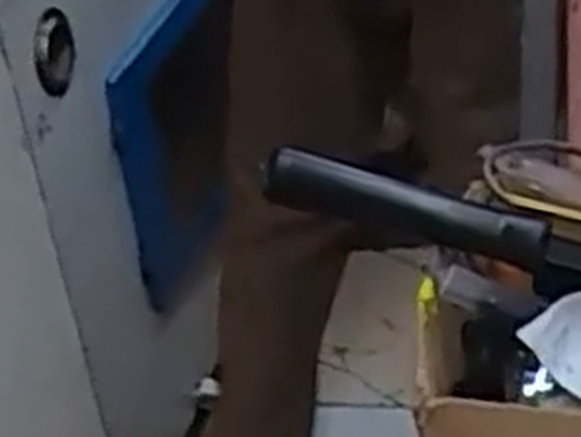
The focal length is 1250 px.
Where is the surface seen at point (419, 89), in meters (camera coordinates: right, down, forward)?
(0.123, -0.124, 1.197)

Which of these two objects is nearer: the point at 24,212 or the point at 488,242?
the point at 488,242

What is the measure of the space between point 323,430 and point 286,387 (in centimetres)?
25.2

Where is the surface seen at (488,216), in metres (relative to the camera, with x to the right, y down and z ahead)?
(0.103, -0.001, 0.648)

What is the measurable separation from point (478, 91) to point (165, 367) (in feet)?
2.012

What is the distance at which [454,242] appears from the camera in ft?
2.150

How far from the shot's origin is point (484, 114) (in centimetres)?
116.8

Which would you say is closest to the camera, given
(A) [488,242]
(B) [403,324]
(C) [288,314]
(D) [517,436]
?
(D) [517,436]

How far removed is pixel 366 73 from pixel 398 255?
2.811ft

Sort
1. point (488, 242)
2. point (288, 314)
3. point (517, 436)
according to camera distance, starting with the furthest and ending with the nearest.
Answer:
1. point (288, 314)
2. point (488, 242)
3. point (517, 436)

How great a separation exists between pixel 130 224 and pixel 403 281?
62.2cm

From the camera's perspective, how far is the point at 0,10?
3.851 feet

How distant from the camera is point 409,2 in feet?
3.625

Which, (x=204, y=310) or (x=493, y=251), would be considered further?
(x=204, y=310)

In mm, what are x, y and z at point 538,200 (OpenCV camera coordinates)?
(137, -10, 684)

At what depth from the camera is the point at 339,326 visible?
188.1cm

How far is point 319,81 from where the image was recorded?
1.250 metres

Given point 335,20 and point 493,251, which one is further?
point 335,20

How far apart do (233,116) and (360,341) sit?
0.590m

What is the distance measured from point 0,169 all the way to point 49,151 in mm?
47

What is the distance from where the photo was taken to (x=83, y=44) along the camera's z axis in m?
1.288

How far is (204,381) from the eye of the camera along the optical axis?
63.97 inches

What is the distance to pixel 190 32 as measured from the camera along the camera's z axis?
1.740 meters
